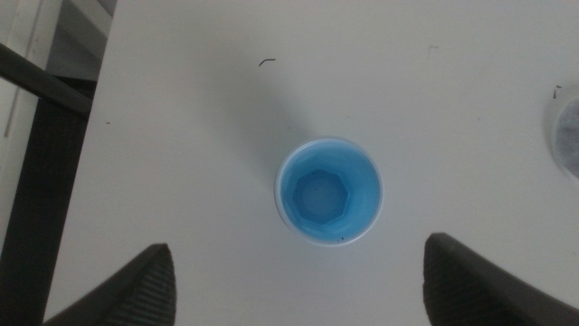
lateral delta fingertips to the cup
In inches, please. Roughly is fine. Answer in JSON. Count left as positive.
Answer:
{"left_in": -1}
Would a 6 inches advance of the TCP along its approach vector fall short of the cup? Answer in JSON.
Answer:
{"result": true}
